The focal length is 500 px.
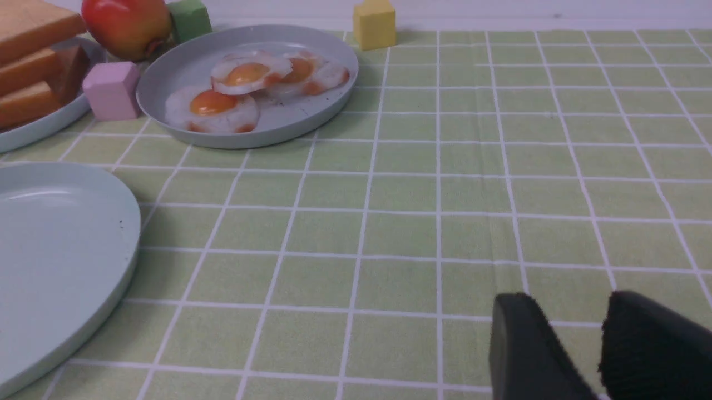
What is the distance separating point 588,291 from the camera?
27.6 centimetres

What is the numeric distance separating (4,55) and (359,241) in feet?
1.039

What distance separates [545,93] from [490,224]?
0.166 m

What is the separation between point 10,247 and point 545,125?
378mm

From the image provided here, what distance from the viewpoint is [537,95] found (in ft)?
1.380

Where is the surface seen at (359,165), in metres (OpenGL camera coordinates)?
(-0.005, 0.032, -0.365)

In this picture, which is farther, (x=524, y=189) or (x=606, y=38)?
(x=606, y=38)

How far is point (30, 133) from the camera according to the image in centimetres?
39.2

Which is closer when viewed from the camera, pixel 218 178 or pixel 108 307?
pixel 108 307

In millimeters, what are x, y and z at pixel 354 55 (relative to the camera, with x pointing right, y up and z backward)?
(-12, 137, -451)

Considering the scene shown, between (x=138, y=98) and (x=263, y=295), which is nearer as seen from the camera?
(x=263, y=295)

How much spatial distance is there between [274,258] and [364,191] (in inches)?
3.11

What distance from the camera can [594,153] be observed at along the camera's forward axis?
0.361 metres

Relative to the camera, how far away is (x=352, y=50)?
1.498 feet

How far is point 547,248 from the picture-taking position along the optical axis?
0.299m

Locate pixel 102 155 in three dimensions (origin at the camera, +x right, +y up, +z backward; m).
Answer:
(-0.202, 0.041, -0.388)

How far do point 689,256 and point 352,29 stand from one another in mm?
365

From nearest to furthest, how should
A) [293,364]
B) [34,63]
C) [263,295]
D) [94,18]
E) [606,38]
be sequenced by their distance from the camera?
1. [293,364]
2. [263,295]
3. [34,63]
4. [94,18]
5. [606,38]

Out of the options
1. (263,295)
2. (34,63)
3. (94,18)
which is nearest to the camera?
(263,295)

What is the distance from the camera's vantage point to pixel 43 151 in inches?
15.57

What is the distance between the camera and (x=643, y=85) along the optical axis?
1.385ft

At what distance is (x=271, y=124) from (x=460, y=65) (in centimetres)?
18.6

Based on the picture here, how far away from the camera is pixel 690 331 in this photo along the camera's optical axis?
0.090m
